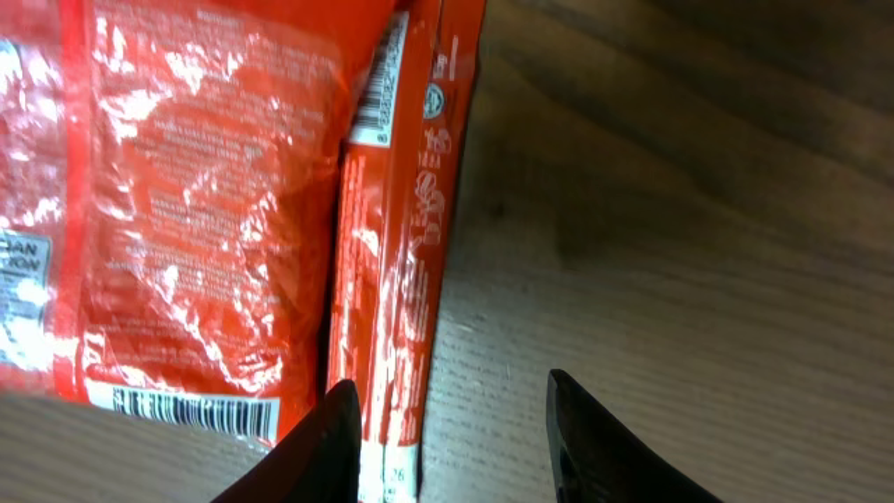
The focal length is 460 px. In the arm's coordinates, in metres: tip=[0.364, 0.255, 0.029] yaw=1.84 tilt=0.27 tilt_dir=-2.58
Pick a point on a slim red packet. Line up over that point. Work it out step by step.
Slim red packet: pixel (402, 252)
Spot straight below the gripper: (453, 348)
Error right in the image: about -0.011 m
Error up in the image: about 0.031 m
Image right, in the arm's axes = (cos(yaw), sin(yaw)) = (cos(1.84), sin(1.84)) = (-0.266, 0.964)
Image up, in the arm's axes = (-sin(yaw), cos(yaw)) = (-0.964, -0.266)
Move = error right * image right + error up * image up = -0.011 * (-0.266, 0.964) + 0.031 * (-0.964, -0.266) = (-0.027, -0.019) m
Goal = tip + move = (0.364, 0.255) + (-0.027, -0.019) = (0.337, 0.236) m
Distance to move = sqrt((-0.027)^2 + (-0.019)^2) = 0.033 m
Lined up to begin with (within 0.02 m)? 0.033 >= 0.02, so no
